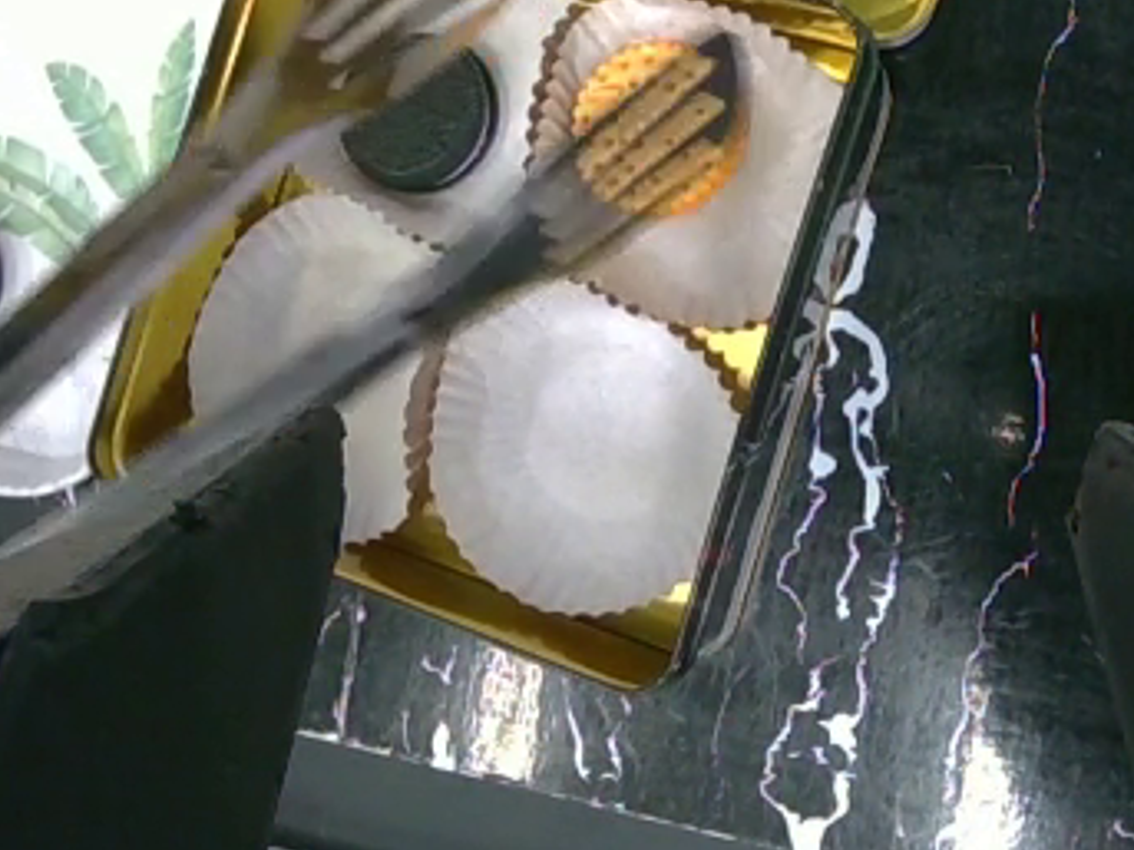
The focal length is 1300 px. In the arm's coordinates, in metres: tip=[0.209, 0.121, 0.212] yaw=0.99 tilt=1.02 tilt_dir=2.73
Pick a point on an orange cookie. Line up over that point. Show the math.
Orange cookie: pixel (646, 110)
Spot straight below the gripper: (910, 451)
Gap right in the image ≈ -0.063 m
Gap up in the image ≈ 0.089 m
Image right, in the arm's axes = (cos(yaw), sin(yaw)) = (cos(0.99), sin(0.99)) = (0.549, 0.836)
Image up, in the arm's axes = (-sin(yaw), cos(yaw)) = (-0.836, 0.549)
Move = gap right * image right + gap up * image up = -0.063 * (0.549, 0.836) + 0.089 * (-0.836, 0.549) = (-0.109, -0.004) m
New position = tip + move = (0.209, 0.121) + (-0.109, -0.004) = (0.100, 0.117) m
Length of the move = sqrt((-0.109)^2 + (-0.004)^2) = 0.109 m
Lined up to begin with (within 0.02 m)? 0.109 >= 0.02, so no
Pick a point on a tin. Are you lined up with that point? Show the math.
Tin: pixel (778, 434)
Spot straight below the gripper: (910, 451)
Gap right in the image ≈ -0.029 m
Gap up in the image ≈ 0.005 m
Image right, in the arm's axes = (cos(yaw), sin(yaw)) = (cos(0.99), sin(0.99)) = (0.549, 0.836)
Image up, in the arm's axes = (-sin(yaw), cos(yaw)) = (-0.836, 0.549)
Move = gap right * image right + gap up * image up = -0.029 * (0.549, 0.836) + 0.005 * (-0.836, 0.549) = (-0.020, -0.021) m
New position = tip + move = (0.209, 0.121) + (-0.020, -0.021) = (0.189, 0.100) m
Length of the move = sqrt((-0.020)^2 + (-0.021)^2) = 0.029 m
Lined up (within 0.02 m)? 0.029 >= 0.02, so no
